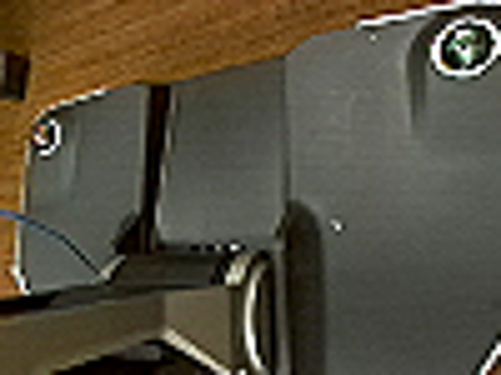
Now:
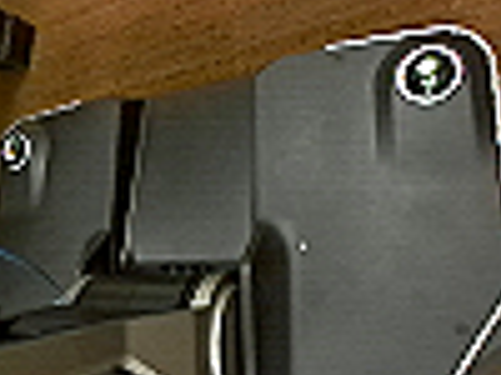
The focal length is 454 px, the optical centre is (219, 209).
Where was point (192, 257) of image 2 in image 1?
[223, 237]
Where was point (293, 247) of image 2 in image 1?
[326, 227]
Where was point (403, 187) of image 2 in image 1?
[439, 163]
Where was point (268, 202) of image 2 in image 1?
[299, 182]
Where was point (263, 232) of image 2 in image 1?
[294, 213]
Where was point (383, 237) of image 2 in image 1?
[418, 214]
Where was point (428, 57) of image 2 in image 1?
[465, 31]
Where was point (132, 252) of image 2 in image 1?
[163, 233]
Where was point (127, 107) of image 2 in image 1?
[156, 91]
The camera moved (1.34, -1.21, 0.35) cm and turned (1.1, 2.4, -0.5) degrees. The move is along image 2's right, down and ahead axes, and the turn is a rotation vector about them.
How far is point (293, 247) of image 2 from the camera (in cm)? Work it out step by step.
Same point in image 1: (326, 227)
Lens distortion: small
Without the rotation = (326, 227) rotated by (-1.1, -2.4, 0.5) degrees = (306, 236)
Shift in x = 306 - 293 = 13 px
Pixels from centre = 306 - 219 = 87 px
Depth = (focal length * move right - pixels from centre * move ahead) / shift = (454 * 1.34 - 87 * 0.35) / 13 = (608.36 - 30.45) / 13 = 577.91 / 13 = 44.5 cm
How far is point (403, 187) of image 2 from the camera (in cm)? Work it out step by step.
Same point in image 1: (439, 163)
Lens distortion: small
Without the rotation = (439, 163) rotated by (-1.1, -2.4, 0.5) degrees = (416, 174)
Shift in x = 416 - 403 = 13 px
Pixels from centre = 416 - 219 = 197 px
Depth = (focal length * move right - pixels from centre * move ahead) / shift = (454 * 1.34 - 197 * 0.35) / 13 = (608.36 - 68.95) / 13 = 539.41 / 13 = 41.5 cm
